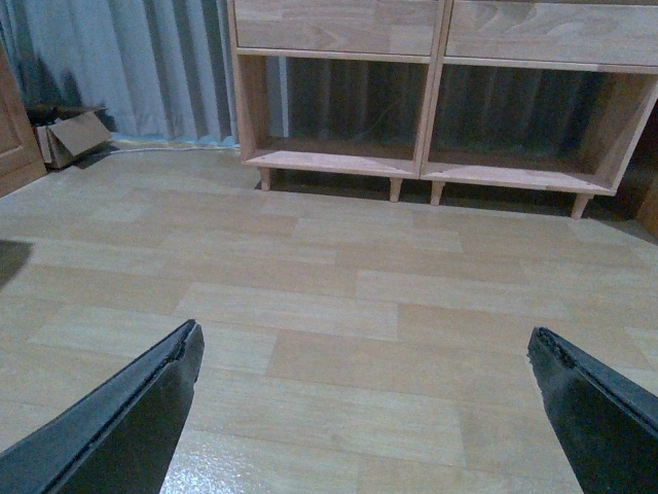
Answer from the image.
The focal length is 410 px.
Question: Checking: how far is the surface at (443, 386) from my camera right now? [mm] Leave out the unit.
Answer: 741

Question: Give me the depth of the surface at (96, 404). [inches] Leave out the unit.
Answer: 2.8

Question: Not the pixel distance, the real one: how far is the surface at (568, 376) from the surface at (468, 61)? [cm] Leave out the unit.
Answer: 122.7

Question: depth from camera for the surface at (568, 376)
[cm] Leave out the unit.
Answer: 8.6

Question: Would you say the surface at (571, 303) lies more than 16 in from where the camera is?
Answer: Yes.

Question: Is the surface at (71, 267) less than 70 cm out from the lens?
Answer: No.

